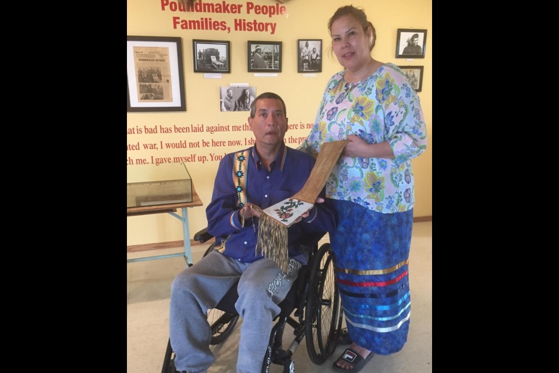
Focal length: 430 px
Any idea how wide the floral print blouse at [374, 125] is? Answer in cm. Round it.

~57 cm.

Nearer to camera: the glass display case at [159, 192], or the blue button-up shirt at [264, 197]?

The blue button-up shirt.

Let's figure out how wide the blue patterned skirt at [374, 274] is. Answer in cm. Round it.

~32 cm.

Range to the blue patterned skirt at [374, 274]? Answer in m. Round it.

~1.95 m.

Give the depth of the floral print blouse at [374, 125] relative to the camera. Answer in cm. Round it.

~179 cm.

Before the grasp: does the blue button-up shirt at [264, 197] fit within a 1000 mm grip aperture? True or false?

True.

